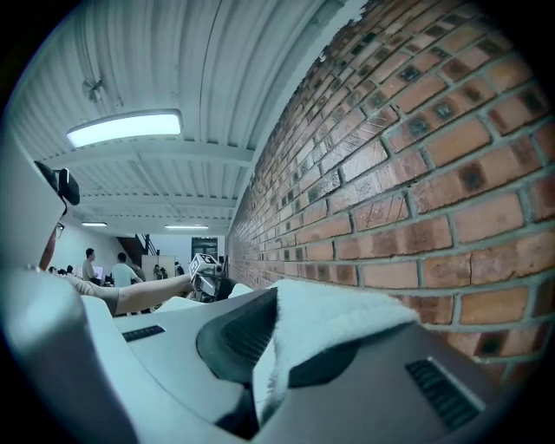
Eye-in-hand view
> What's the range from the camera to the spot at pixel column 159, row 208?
About 2359 mm.
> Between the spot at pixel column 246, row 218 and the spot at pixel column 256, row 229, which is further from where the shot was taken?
The spot at pixel column 246, row 218.
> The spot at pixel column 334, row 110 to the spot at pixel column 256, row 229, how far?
About 854 mm.
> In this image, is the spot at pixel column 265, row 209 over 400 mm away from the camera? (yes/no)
Yes.
